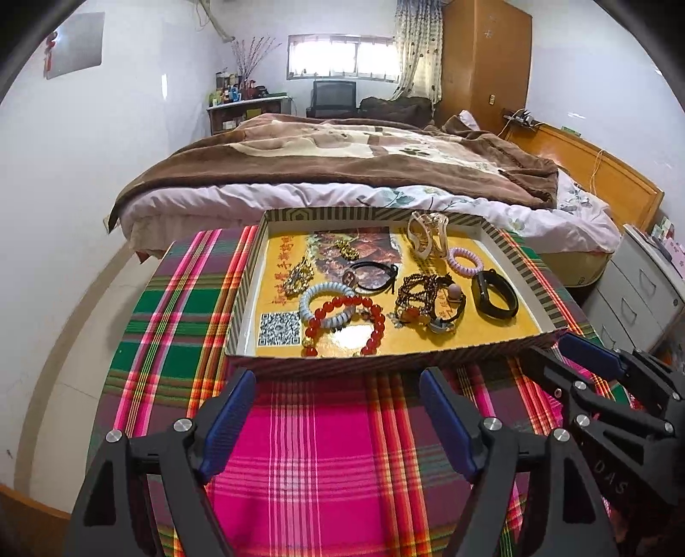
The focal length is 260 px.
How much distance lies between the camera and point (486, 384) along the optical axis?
196 millimetres

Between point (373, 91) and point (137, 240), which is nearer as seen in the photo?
point (137, 240)

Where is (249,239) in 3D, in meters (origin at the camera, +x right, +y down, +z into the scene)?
(-0.123, -0.083, 0.339)

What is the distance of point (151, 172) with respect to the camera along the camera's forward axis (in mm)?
559

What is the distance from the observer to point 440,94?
1854mm

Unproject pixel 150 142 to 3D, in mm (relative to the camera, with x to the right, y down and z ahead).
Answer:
(-1224, -1015, 1137)

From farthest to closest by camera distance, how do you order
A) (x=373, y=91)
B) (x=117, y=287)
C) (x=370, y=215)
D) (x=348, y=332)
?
1. (x=373, y=91)
2. (x=117, y=287)
3. (x=370, y=215)
4. (x=348, y=332)

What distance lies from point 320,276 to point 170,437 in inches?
9.12

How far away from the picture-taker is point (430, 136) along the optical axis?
1.558 meters

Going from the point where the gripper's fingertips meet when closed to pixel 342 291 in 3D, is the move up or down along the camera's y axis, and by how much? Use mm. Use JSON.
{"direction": "up", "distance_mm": 43}

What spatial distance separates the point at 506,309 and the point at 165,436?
31.6 cm

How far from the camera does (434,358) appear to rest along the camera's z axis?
0.189 meters

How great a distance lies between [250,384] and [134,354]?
0.189m

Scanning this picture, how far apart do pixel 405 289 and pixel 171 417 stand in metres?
0.246

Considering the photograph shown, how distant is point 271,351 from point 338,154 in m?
0.817

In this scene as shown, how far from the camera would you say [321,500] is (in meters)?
0.133

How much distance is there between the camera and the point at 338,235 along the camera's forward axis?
1.135 ft

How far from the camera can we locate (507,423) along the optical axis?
167 mm

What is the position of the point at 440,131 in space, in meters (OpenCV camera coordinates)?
(0.752, -1.252, 1.562)

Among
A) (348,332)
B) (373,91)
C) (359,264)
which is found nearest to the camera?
(348,332)

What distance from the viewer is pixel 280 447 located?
159 mm

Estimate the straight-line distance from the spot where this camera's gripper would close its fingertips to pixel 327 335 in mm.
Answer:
97

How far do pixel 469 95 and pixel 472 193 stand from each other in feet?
5.137

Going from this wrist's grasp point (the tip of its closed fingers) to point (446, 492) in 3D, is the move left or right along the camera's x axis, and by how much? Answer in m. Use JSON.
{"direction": "right", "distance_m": 0.074}

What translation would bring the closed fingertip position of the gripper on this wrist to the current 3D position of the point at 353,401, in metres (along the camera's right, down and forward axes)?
(0.011, 0.041, 0.057)

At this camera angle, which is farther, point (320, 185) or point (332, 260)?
point (320, 185)

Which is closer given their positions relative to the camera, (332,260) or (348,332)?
(348,332)
